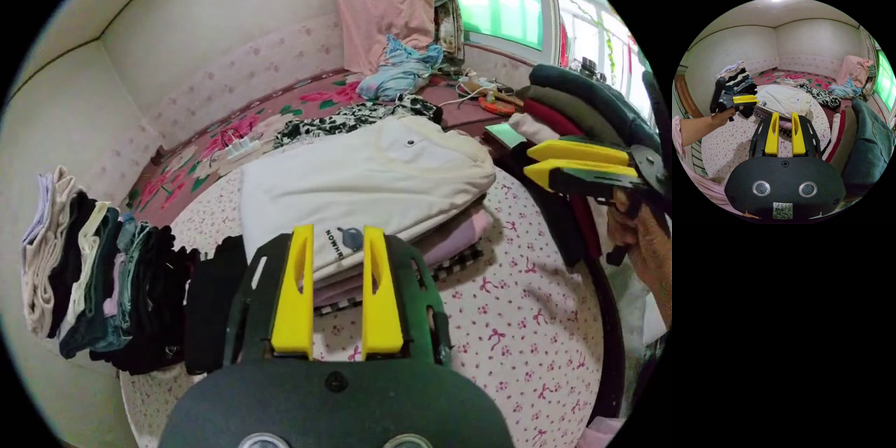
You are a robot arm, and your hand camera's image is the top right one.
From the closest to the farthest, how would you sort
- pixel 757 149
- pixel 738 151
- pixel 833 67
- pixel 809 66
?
1. pixel 757 149
2. pixel 738 151
3. pixel 833 67
4. pixel 809 66

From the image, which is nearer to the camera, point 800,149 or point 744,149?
point 800,149

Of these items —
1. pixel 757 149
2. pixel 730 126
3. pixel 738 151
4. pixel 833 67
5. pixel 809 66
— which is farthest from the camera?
pixel 809 66

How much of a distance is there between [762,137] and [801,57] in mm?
3048

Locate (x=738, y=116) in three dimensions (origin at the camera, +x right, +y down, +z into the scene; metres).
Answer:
(-0.468, 0.033, 0.568)

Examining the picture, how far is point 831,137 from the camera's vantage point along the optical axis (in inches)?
13.38

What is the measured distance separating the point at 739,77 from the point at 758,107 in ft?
2.129

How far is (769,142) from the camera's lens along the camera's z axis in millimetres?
69

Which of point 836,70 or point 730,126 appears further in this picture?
point 836,70

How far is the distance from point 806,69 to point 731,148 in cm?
303.5

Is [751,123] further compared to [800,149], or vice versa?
[751,123]

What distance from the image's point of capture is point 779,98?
1.269 feet

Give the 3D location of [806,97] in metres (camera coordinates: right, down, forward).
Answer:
(0.137, -0.097, 0.378)

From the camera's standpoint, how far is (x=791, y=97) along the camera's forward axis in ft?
1.278

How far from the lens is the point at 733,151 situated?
1.098 ft

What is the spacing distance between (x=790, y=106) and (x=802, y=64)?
109.26 inches

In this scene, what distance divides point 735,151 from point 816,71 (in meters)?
2.957

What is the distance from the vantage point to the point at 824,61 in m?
1.581

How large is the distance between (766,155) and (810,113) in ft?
1.643

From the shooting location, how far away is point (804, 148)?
0.063 metres

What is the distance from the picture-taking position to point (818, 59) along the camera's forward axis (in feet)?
5.506

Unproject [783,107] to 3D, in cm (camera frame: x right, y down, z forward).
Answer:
(-0.6, -3.5, 35.4)

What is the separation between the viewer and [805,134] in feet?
0.253
